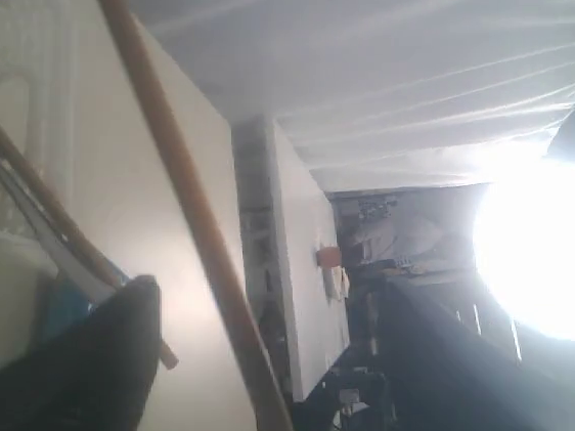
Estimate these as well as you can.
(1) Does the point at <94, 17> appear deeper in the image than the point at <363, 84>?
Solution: No
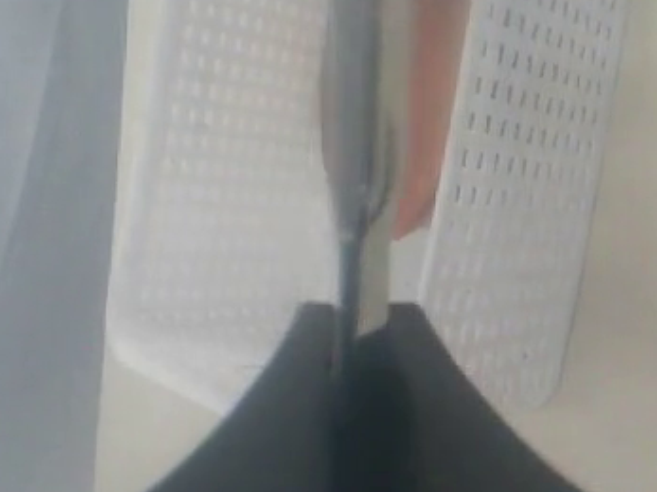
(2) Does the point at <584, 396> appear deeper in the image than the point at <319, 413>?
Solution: Yes
